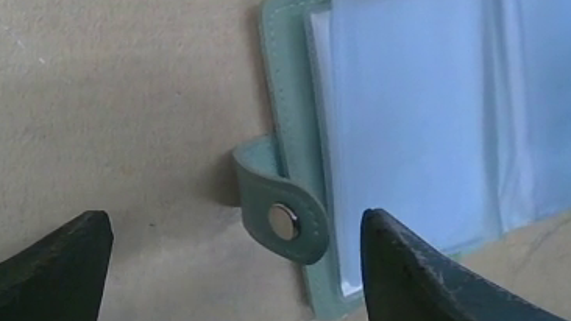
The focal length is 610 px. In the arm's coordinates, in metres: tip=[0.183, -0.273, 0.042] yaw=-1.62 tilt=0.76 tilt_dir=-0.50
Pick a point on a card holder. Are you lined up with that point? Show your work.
Card holder: pixel (287, 201)
Going straight down, the gripper lands at: (197, 193)
Error right in the picture ≈ 0.011 m
Error up in the picture ≈ 0.007 m
Picture right, in the arm's axes = (cos(yaw), sin(yaw)) = (cos(-1.62), sin(-1.62)) = (-0.049, -0.999)
Picture up, in the arm's axes = (-sin(yaw), cos(yaw)) = (0.999, -0.049)
Move = error right × picture right + error up × picture up = 0.011 × (-0.049, -0.999) + 0.007 × (0.999, -0.049) = (0.006, -0.011) m
Goal = tip + move = (0.183, -0.273) + (0.006, -0.011) = (0.189, -0.284) m
Length of the move = √(0.006² + (-0.011)²) = 0.013 m
Lined up (within 0.02 m)? 0.013 < 0.02, so yes
